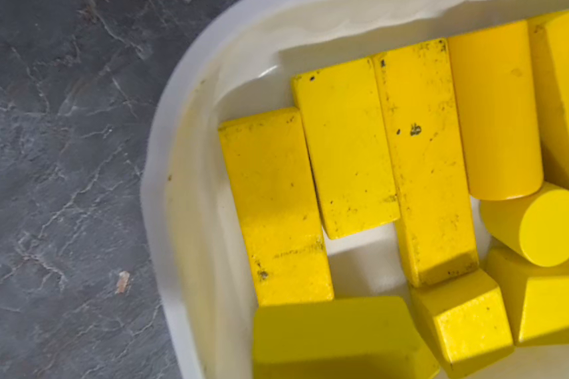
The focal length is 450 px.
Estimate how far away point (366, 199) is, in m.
0.170
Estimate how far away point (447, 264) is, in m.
0.182
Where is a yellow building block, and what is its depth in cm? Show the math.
Pixel: (264, 144)
Edge pixels: (238, 217), (315, 202)
Span in pixels = √((315 − 238)² + (217 − 202)²) = 78 px
Physical span ≈ 2.8 cm
Distance = focal length × physical span / span in pixels = 450 × 2.8 / 78 = 16.2 cm
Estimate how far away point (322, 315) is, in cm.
8.7
